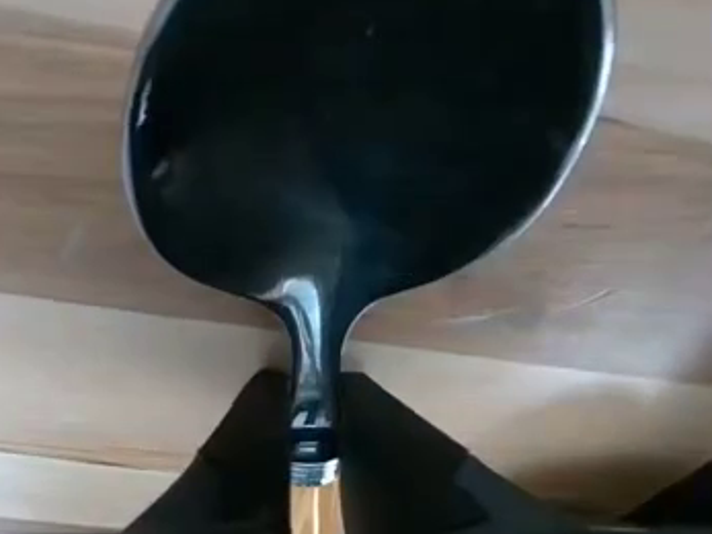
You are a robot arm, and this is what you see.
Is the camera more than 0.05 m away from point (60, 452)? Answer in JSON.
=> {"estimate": true}
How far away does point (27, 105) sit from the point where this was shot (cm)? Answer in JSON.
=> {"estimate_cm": 5.8}
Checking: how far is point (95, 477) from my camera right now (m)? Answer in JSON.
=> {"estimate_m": 0.118}
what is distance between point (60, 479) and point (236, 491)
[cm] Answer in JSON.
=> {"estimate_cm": 7.2}
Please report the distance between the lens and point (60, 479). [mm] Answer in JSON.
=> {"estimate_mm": 117}
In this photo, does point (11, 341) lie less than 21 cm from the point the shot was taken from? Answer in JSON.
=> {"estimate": true}
